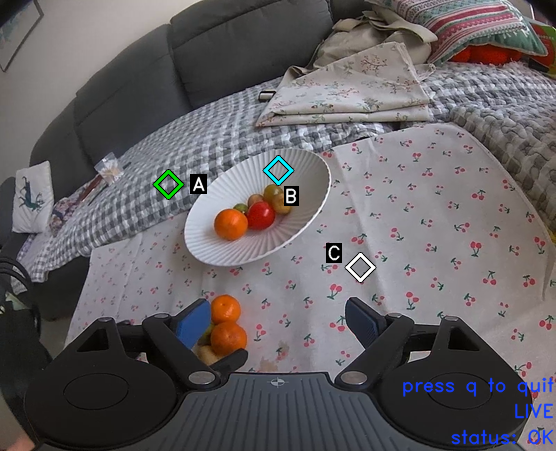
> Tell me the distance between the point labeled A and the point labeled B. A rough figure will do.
227 millimetres
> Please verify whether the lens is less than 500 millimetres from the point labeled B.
Yes
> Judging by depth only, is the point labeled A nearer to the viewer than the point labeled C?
No
